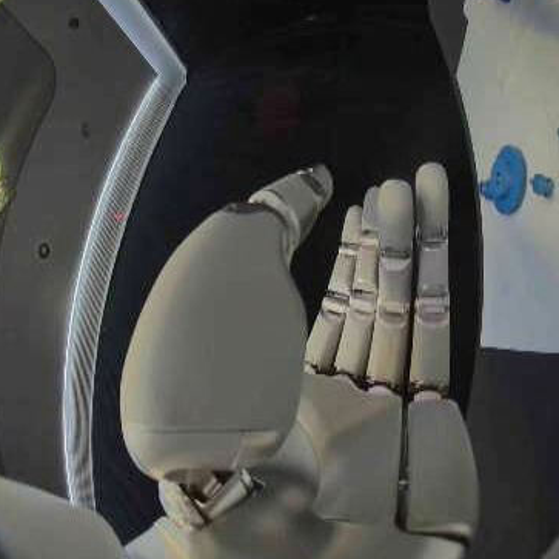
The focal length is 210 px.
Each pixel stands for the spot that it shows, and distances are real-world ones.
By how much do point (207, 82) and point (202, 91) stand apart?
70mm

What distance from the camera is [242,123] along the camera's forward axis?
0.878 meters

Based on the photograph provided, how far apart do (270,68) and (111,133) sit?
3.604ft

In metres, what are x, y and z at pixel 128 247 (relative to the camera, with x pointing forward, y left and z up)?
(1.132, 0.971, 0.142)

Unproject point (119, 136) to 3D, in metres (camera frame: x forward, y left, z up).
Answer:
(1.026, 1.100, 0.735)

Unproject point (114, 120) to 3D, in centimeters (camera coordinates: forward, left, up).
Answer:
(97.9, 113.6, 81.5)

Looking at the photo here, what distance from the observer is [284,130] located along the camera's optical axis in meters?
0.771

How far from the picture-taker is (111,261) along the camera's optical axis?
44.11 inches

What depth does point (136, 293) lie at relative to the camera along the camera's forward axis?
3.371ft

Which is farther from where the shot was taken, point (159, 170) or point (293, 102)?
point (159, 170)

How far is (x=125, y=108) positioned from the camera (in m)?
1.010

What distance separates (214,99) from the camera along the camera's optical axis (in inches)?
40.04

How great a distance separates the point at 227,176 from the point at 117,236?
2.943 ft

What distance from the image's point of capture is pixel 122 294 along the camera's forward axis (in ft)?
3.581

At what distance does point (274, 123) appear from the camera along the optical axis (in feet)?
2.614

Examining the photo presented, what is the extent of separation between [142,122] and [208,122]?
611 millimetres

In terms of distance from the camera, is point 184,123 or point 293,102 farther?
point 184,123

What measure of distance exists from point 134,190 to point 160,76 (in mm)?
742

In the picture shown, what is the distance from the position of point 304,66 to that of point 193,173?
0.705 m

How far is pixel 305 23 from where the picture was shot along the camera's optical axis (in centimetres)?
80.5
